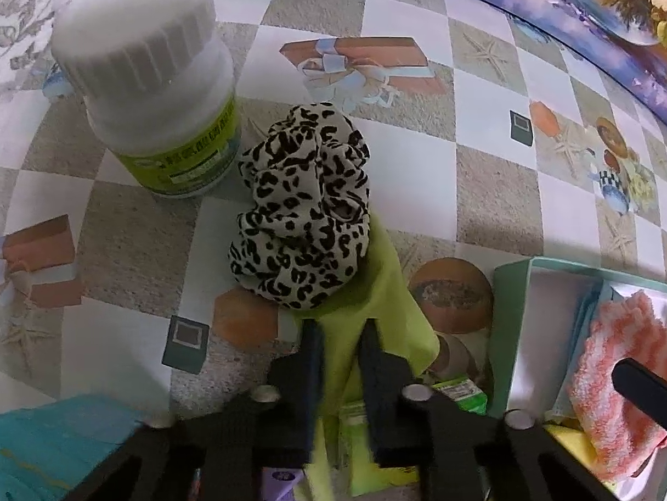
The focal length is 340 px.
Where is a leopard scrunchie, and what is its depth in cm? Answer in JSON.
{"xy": [304, 238], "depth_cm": 12.7}
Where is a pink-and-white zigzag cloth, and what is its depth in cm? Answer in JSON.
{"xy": [597, 394], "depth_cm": 12.0}
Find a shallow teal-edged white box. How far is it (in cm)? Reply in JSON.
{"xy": [538, 293], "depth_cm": 17.0}
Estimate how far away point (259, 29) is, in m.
0.180
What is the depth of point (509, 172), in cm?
18.7
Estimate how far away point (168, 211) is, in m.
0.149
